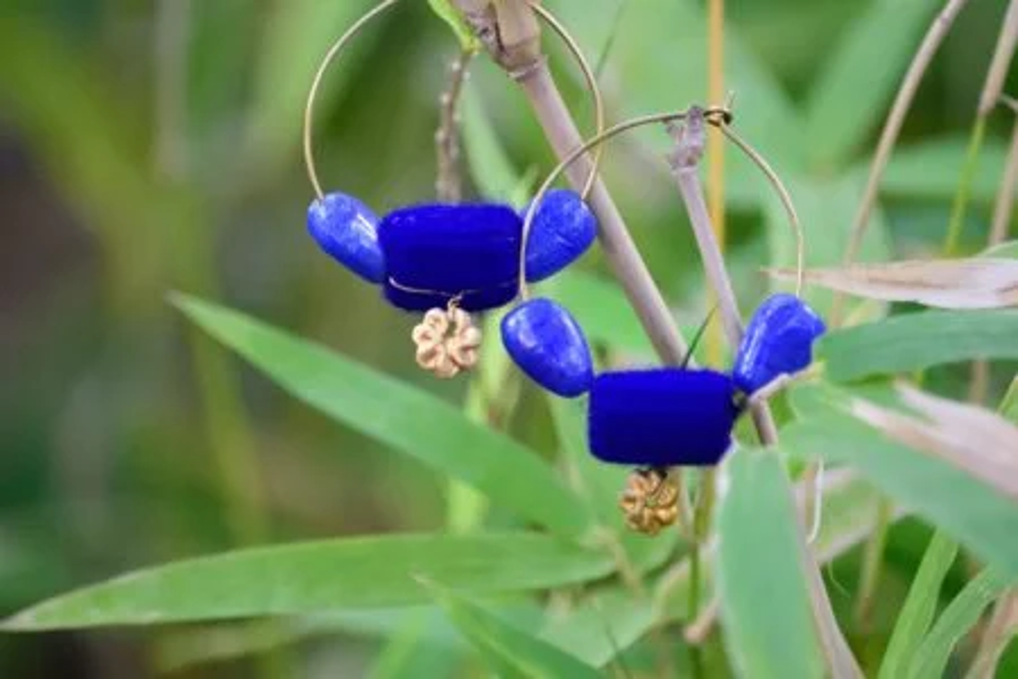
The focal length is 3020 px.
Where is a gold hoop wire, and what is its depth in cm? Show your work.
Position in the image: (659, 118)
Edges: (541, 184), (779, 177)
Size in the image = sqrt((779 - 541)**2 + (184 - 177)**2) = 238 px
Physical size ~ 3.5 cm
Depth = focal length * physical size / size in the image = 3020 * 3.5 / 238 = 44.4 cm
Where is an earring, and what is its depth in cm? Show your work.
Position in the image: (661, 394)
Edges: (630, 526), (729, 114)
Size in the image = sqrt((729 - 630)**2 + (526 - 114)**2) = 424 px
Physical size ~ 5.9 cm
Depth = focal length * physical size / size in the image = 3020 * 5.9 / 424 = 42.0 cm
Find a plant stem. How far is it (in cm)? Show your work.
Position in the image: (711, 245)
Edges: (679, 125), (765, 444)
Size in the image = sqrt((765 - 679)**2 + (444 - 125)**2) = 330 px
Physical size ~ 4.7 cm
Depth = focal length * physical size / size in the image = 3020 * 4.7 / 330 = 43.0 cm
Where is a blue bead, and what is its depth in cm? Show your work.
Position in the image: (661, 417)
Edges: (589, 419), (736, 415)
Size in the image = sqrt((736 - 589)**2 + (419 - 415)**2) = 147 px
Physical size ~ 2.0 cm
Depth = focal length * physical size / size in the image = 3020 * 2.0 / 147 = 41.1 cm
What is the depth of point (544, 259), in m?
0.43
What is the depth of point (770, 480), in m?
0.39
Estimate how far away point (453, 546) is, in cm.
51.9
